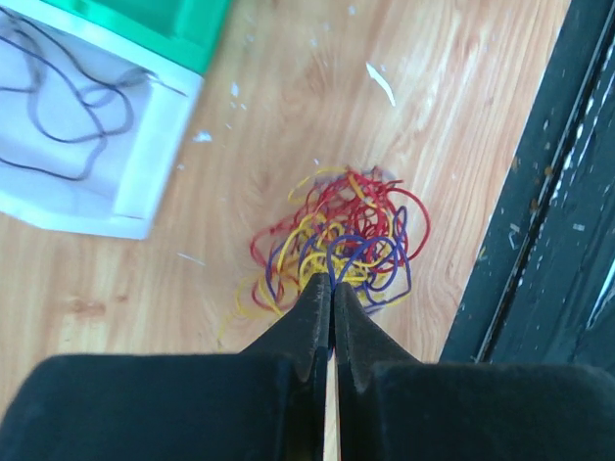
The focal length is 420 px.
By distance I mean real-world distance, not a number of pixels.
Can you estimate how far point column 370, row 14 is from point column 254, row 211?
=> Around 16.6 cm.
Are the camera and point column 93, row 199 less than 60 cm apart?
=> Yes.
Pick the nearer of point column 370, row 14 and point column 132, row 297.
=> Point column 370, row 14.
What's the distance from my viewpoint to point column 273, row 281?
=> Around 33.2 cm.
